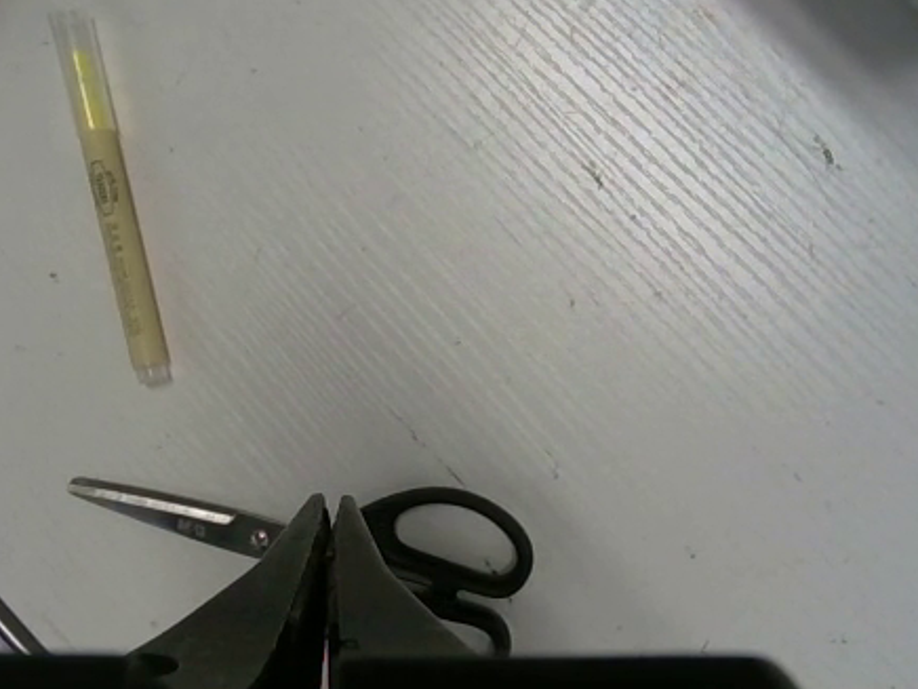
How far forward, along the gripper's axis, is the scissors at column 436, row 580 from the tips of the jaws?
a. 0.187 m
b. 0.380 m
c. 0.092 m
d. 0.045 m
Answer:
d. 0.045 m
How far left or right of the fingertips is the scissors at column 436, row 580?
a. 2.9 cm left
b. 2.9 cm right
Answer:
b. 2.9 cm right
